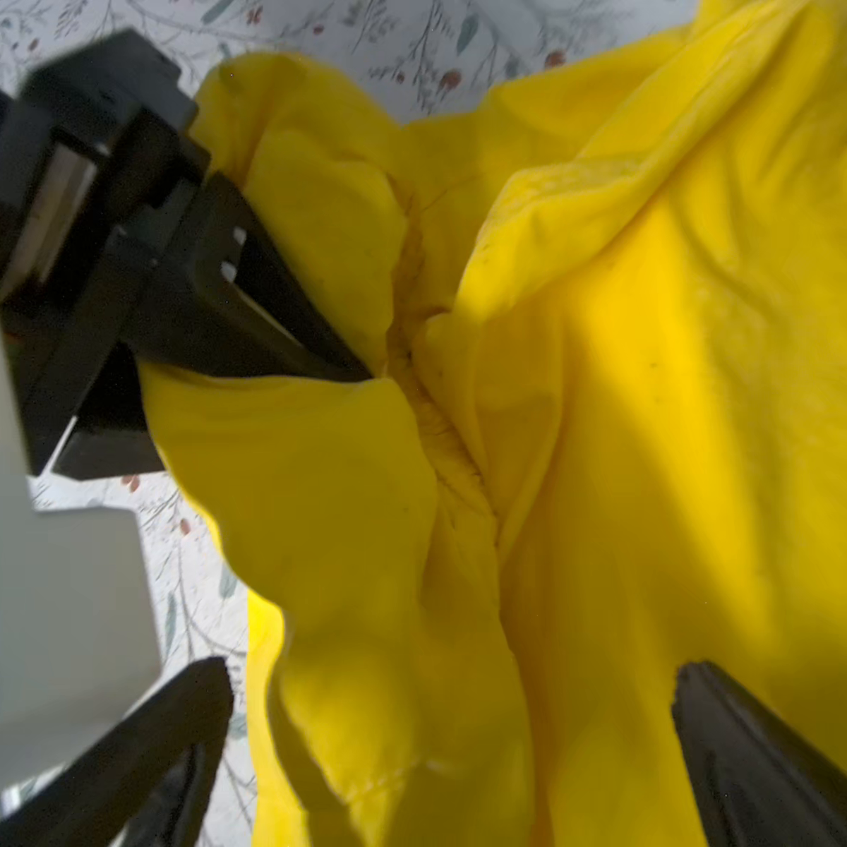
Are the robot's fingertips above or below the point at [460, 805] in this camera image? Above.
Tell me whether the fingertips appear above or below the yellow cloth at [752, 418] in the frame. Below.
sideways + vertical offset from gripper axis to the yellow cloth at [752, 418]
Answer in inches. Right: 3.4 inches and up: 0.9 inches.
